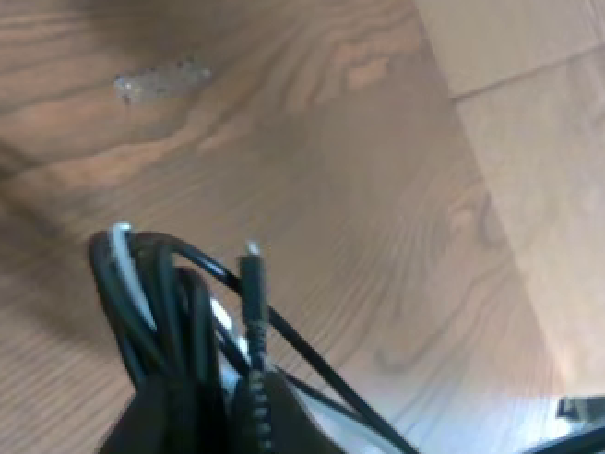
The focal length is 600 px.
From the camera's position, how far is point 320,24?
511mm

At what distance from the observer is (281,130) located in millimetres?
415

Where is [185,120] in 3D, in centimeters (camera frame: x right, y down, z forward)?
(-6.7, -6.0, 33.3)

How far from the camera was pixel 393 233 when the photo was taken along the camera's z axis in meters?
0.525

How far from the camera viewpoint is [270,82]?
419 mm

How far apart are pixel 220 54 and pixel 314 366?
20.5cm

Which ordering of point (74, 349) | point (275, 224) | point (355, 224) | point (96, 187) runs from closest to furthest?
1. point (74, 349)
2. point (96, 187)
3. point (275, 224)
4. point (355, 224)

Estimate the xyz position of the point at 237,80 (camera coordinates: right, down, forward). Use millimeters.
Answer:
(-43, -96, 386)

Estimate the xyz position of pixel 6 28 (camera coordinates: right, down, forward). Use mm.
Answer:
(-131, -88, 245)

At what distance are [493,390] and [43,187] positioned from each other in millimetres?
511

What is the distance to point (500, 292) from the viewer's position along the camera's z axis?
728 mm

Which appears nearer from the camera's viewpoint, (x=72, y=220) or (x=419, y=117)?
(x=72, y=220)

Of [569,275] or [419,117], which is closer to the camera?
[419,117]

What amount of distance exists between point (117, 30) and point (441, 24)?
536 millimetres

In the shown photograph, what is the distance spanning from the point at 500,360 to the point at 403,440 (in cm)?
26.9

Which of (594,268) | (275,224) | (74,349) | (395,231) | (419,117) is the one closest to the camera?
(74,349)

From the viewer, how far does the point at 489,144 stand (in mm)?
773

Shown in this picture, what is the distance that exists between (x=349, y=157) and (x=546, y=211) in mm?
379

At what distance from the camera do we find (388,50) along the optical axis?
0.630m

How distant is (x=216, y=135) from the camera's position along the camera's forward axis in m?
0.353

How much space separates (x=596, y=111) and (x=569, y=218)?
130 millimetres

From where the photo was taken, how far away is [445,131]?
0.709 meters
